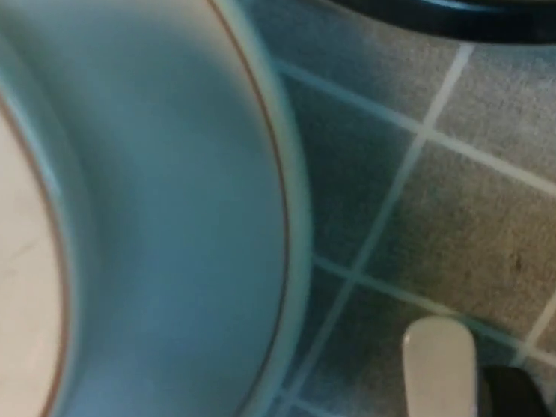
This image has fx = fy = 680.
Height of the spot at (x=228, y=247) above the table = 1.7cm
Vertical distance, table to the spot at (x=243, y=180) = 1.9cm
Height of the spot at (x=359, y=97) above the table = 0.0cm
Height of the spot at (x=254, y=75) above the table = 2.0cm
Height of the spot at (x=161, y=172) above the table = 1.5cm
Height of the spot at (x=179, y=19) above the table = 2.0cm
